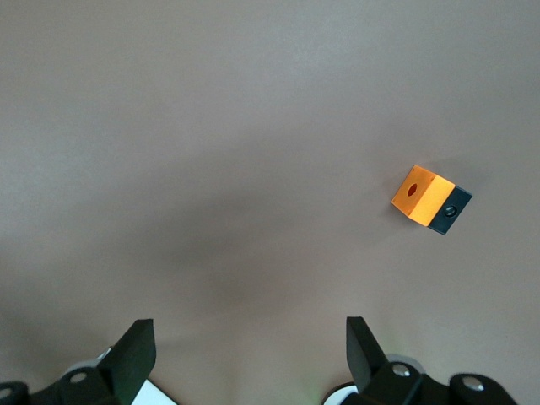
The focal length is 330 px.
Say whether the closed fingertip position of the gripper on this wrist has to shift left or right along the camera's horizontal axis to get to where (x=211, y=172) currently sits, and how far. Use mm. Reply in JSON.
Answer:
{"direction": "left", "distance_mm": 86}

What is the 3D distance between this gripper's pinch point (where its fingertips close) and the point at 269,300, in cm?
45.1

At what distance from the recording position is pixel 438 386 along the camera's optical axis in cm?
10.5

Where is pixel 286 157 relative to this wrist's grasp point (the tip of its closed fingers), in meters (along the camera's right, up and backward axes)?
(0.034, 0.133, -0.352)

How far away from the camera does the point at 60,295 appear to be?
593mm

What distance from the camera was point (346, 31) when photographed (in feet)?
1.506

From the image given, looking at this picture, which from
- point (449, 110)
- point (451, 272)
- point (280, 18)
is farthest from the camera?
point (451, 272)

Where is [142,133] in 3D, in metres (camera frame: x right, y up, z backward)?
(-0.201, 0.109, -0.504)

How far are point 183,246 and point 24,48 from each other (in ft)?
1.222

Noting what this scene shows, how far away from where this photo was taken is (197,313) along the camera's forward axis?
0.606 metres

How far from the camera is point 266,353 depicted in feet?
2.090

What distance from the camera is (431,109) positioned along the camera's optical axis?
19.41 inches

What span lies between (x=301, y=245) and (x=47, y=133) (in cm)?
44.3

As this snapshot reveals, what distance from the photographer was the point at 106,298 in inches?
23.45

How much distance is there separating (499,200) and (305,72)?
0.385 metres

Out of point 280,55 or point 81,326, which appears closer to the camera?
point 280,55

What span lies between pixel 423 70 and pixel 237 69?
0.274 meters

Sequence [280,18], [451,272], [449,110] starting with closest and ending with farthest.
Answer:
[280,18], [449,110], [451,272]

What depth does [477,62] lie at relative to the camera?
47.2 centimetres

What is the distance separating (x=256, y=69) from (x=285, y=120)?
8.4 centimetres

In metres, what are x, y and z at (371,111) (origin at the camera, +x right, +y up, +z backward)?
(0.151, 0.140, -0.494)

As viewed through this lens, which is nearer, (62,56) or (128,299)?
(62,56)

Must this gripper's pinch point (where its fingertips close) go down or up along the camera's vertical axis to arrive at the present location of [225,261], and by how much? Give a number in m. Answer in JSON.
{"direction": "down", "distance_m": 0.042}

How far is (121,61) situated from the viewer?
0.471 meters

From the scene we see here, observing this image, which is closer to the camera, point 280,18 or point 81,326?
point 280,18

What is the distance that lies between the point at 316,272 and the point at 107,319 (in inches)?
15.80

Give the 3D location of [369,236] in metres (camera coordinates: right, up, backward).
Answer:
(0.168, -0.056, -0.559)
